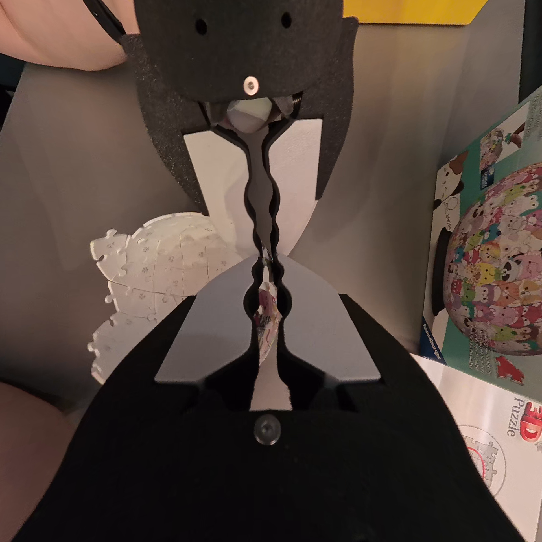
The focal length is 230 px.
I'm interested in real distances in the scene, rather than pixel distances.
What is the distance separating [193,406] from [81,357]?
0.814 feet

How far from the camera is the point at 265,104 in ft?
0.370

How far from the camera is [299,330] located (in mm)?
80

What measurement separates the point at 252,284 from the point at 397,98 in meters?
0.290

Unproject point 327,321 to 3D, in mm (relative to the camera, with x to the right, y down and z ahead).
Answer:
(21, 18, 83)

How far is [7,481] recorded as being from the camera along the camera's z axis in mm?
174

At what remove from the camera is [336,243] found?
0.236m

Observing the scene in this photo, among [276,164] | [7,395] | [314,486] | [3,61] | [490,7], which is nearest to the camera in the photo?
[314,486]

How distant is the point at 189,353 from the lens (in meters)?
0.072

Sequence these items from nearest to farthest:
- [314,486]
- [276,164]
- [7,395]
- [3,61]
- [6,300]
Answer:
[314,486] < [276,164] < [7,395] < [6,300] < [3,61]

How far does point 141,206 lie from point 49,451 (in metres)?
0.240

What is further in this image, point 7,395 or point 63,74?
point 63,74

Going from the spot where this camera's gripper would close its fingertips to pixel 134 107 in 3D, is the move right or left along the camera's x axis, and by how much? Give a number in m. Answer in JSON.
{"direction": "left", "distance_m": 0.158}

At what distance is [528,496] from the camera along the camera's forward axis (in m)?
0.199

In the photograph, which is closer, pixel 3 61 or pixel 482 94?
pixel 482 94

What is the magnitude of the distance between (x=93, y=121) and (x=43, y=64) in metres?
0.089

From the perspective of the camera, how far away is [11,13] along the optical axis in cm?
21.6

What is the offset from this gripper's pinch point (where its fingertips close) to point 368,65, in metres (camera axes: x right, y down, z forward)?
(0.113, -0.228, 0.115)

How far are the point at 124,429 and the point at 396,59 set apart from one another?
38.9 centimetres

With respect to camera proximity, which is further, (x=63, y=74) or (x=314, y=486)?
(x=63, y=74)

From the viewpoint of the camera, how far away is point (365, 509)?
0.130 ft

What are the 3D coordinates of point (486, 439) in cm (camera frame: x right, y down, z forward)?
(19.5, 15.2, 20.5)

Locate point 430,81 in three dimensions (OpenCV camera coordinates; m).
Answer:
(0.179, -0.213, 0.255)

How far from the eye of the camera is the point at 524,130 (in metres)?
0.151

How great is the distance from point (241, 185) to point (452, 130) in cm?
27.0

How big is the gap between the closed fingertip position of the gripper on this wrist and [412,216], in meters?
0.181

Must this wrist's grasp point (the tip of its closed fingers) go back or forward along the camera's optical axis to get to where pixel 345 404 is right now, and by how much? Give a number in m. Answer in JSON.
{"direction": "back", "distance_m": 0.085}
